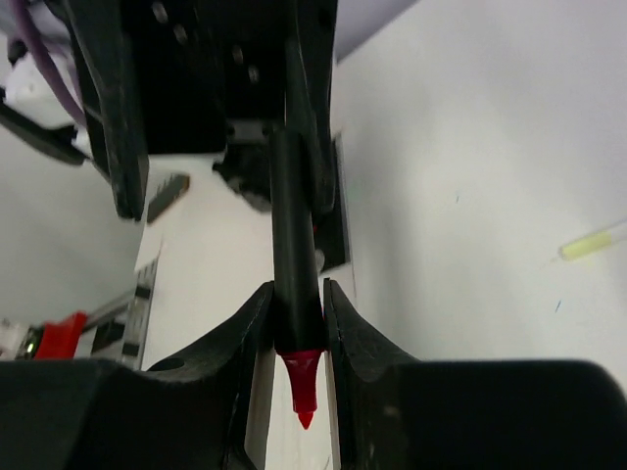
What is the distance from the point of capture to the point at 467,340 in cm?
31.3

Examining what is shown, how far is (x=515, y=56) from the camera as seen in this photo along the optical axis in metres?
0.377

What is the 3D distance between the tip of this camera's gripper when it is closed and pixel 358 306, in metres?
0.260

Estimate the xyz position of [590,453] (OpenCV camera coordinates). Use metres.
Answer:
(0.022, 0.017, 0.031)

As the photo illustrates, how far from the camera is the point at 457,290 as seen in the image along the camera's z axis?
0.334m

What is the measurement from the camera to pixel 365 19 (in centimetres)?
57.9

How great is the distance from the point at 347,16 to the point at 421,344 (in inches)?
19.75

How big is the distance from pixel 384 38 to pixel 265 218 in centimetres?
30.1

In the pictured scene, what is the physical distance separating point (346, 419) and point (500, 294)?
1.033 ft

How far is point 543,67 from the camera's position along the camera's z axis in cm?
35.2

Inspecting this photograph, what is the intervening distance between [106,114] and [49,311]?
1.285 m

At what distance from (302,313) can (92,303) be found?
4.261 feet

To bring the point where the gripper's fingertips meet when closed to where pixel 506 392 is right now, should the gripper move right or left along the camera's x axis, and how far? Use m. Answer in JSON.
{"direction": "right", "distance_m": 0.021}

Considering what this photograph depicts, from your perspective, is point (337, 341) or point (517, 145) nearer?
point (337, 341)

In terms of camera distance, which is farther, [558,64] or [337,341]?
[558,64]

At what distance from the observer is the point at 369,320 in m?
0.384

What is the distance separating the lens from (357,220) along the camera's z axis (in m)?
0.443

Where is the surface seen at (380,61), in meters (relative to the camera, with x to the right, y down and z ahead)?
(0.087, -0.237, 0.516)

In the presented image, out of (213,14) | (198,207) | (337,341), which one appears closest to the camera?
(337,341)

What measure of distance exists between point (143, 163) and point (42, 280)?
3.885 ft

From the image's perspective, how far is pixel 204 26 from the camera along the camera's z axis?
0.522ft

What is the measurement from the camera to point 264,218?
56.9cm

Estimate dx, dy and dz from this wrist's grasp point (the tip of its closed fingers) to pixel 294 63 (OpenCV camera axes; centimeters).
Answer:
(-0.3, -8.9, 0.5)

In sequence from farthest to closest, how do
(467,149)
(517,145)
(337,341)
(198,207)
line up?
(198,207) → (467,149) → (517,145) → (337,341)

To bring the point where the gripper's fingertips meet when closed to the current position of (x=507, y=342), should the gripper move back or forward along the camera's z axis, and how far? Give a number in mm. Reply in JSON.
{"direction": "forward", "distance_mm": 143}

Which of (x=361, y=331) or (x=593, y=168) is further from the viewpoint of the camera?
(x=593, y=168)

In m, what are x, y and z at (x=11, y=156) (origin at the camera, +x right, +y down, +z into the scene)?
(-0.667, -0.179, 0.839)
